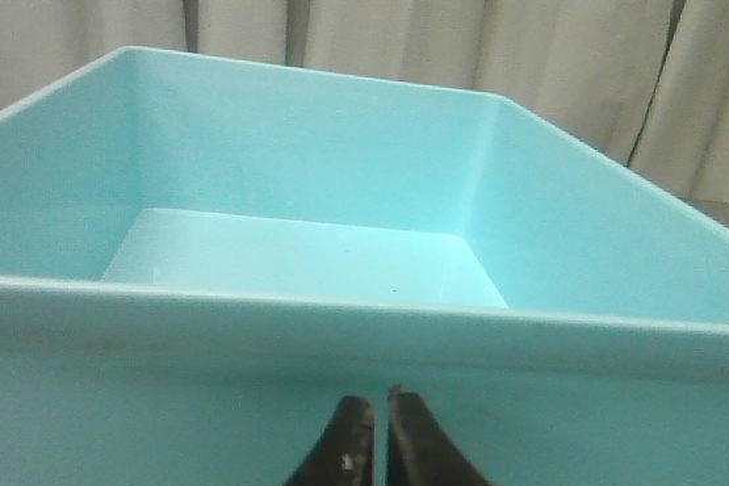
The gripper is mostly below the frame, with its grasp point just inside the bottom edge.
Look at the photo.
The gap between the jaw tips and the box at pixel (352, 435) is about 2.6 centimeters.
